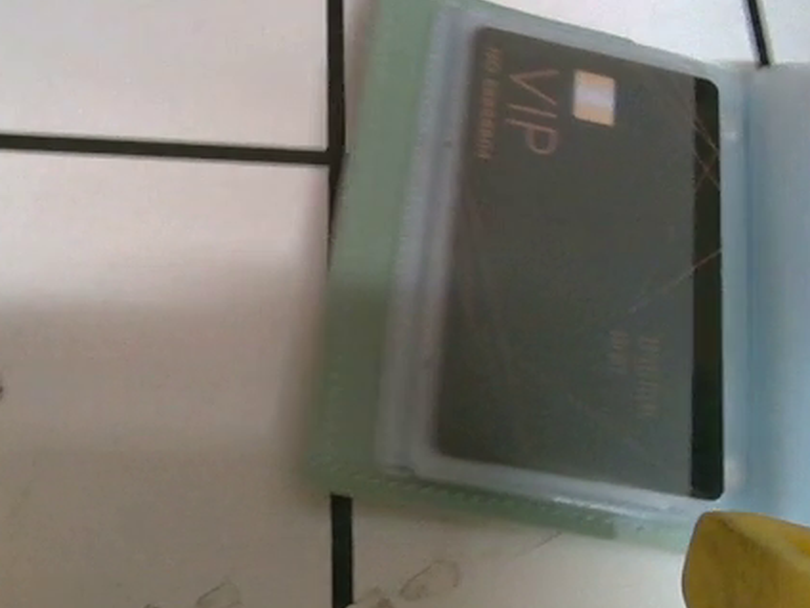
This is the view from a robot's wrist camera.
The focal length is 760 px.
Quick one: is the black credit card under 70 mm wide? Yes or no?
Answer: Yes.
what is distance of the black credit card to the camera
Answer in millimetres.
Answer: 137 mm.
